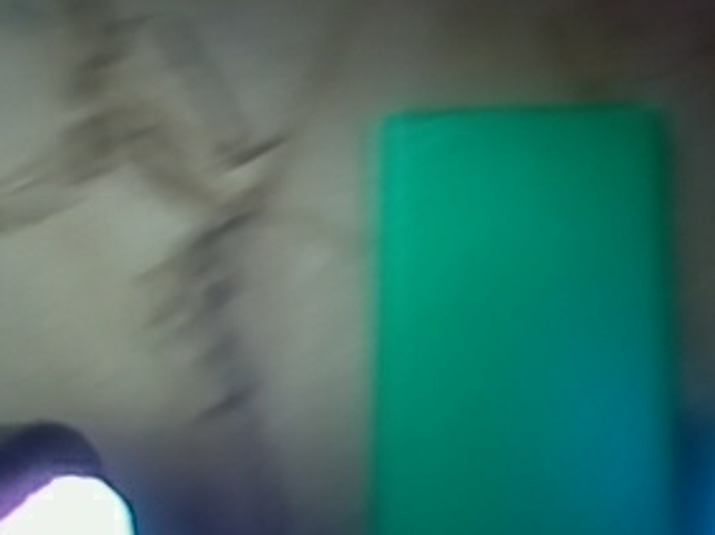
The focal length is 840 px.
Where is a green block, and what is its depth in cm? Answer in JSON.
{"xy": [523, 391], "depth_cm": 8.4}
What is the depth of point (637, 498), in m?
0.083
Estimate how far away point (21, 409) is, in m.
0.095
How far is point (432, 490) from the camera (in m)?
0.083
